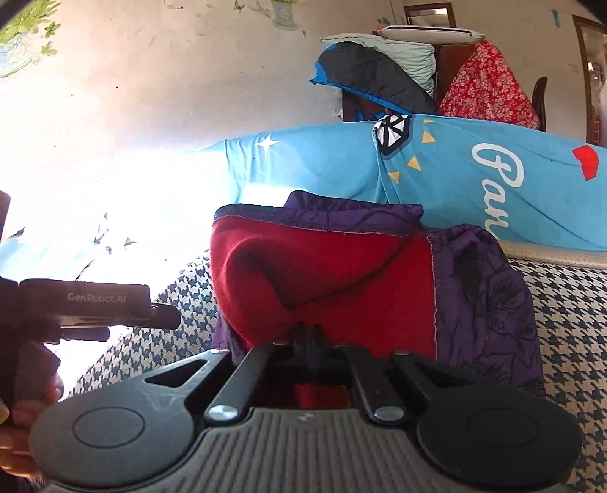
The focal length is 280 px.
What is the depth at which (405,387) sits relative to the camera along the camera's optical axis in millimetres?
73

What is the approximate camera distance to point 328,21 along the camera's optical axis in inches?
48.70

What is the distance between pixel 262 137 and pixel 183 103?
65.6 centimetres

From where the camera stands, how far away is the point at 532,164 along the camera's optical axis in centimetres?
28.8

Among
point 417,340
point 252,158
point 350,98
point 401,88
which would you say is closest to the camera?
point 417,340

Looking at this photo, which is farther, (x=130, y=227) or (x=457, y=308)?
(x=130, y=227)

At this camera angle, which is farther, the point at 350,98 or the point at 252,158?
the point at 350,98

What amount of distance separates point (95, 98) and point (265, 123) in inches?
29.28

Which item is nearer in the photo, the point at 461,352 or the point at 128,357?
the point at 461,352

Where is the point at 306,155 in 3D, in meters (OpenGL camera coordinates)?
(0.002, 0.170, -0.422)

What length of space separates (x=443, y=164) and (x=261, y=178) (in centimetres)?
29.2

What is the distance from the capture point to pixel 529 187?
30.0 cm

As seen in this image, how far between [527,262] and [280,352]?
1.225 ft

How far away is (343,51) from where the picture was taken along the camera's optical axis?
964 mm

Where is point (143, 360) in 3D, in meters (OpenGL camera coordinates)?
(-0.196, -0.117, -0.289)

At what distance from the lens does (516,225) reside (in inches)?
12.67

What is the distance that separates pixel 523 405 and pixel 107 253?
28.84 inches

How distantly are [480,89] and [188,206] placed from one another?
3.768 ft

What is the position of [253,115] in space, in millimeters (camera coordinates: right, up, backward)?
(-222, 635, -1086)

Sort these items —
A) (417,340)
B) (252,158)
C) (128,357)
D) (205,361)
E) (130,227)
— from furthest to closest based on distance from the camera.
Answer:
(130,227)
(252,158)
(128,357)
(417,340)
(205,361)

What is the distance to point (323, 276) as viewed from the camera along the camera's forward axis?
16.1cm

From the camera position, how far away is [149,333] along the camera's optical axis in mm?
327

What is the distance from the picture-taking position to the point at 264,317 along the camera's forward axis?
148 millimetres
